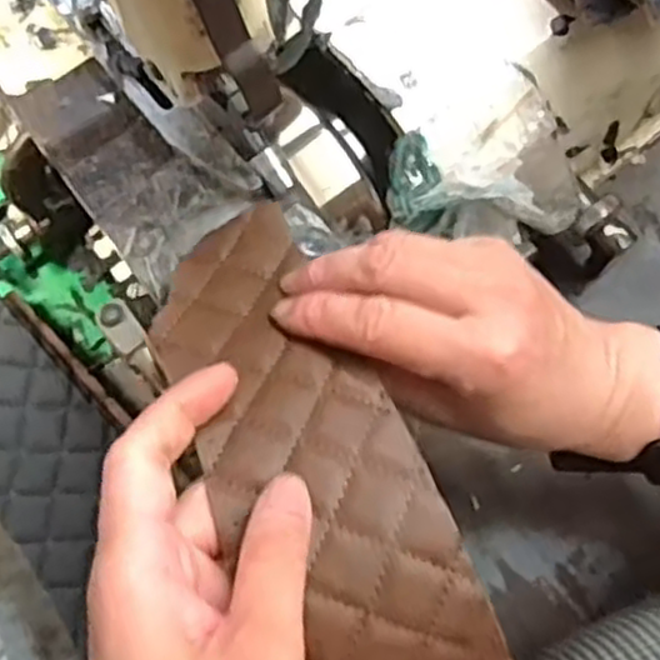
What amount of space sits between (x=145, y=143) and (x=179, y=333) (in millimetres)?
99

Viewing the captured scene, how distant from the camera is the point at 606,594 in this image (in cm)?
45.0

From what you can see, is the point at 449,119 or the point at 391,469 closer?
the point at 391,469

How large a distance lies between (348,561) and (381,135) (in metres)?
0.195

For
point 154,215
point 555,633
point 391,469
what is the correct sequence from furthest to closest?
point 555,633
point 154,215
point 391,469

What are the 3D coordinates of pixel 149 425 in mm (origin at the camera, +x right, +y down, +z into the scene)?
(-56, 28, 279)

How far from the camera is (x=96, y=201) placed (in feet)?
1.207

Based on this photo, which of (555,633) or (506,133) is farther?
(555,633)

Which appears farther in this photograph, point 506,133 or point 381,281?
point 506,133

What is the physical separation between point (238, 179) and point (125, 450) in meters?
0.124

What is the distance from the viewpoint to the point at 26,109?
37.3 centimetres

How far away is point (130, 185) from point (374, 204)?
10.5 centimetres

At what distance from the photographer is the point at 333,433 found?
297mm

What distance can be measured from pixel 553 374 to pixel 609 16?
0.163 metres

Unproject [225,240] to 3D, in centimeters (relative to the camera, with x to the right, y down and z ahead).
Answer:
(-4.2, -3.8, 35.1)

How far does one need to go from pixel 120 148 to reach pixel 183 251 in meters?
0.058

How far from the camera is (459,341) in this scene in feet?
0.934

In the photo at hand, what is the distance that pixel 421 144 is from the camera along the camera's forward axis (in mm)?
368

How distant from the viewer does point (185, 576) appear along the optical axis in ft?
0.853

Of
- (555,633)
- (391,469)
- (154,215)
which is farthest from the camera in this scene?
(555,633)

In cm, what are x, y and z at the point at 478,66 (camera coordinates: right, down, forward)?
(6.6, -11.7, 36.7)

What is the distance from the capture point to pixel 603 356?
12.67 inches

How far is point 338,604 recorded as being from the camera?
0.277 metres
